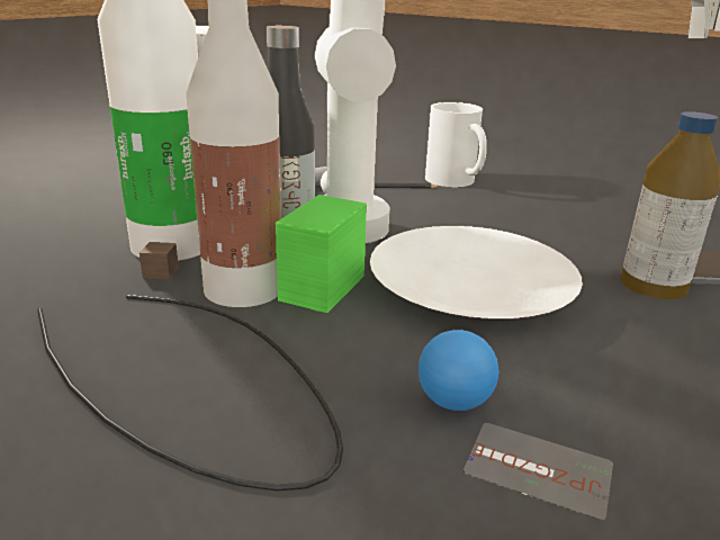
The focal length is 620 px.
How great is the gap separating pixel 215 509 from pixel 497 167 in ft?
2.535

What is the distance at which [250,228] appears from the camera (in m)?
0.541

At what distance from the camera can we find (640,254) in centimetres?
61.0

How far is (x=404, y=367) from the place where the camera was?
495 millimetres

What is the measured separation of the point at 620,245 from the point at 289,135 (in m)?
0.407

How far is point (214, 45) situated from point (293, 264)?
194mm

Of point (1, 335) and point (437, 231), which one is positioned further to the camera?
point (437, 231)

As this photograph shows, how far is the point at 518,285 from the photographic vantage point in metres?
0.621

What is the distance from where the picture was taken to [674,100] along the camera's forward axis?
1581mm

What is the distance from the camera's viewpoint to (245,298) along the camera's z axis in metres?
0.569

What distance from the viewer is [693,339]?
1.795 feet

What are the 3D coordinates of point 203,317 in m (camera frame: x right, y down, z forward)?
(-0.139, 0.042, 0.553)

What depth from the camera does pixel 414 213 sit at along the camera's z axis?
2.636ft

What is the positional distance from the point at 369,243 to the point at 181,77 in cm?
26.5

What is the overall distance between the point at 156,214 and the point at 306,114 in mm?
182

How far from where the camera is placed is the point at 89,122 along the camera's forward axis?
118.4cm

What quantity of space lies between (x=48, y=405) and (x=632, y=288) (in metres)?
0.533

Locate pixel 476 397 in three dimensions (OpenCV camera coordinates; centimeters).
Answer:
(7.9, 8.7, 42.3)

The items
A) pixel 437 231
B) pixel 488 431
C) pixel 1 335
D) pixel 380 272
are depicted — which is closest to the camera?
pixel 488 431

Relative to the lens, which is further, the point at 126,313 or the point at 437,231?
the point at 437,231

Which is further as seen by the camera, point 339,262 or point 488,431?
point 339,262

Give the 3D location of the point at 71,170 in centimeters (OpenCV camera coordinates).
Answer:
(-42.5, -14.7, 91.7)

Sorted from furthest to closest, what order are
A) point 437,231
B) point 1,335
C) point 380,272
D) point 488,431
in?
1. point 437,231
2. point 380,272
3. point 1,335
4. point 488,431
